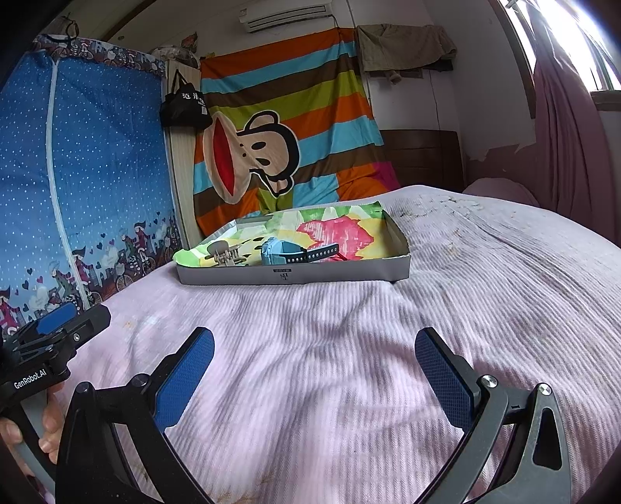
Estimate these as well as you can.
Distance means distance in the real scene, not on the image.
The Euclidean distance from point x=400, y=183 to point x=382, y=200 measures 1.18 meters.
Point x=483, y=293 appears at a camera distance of 0.19 meters.
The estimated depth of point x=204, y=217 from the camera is 1.42 meters.
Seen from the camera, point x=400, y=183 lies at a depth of 1.57 meters.
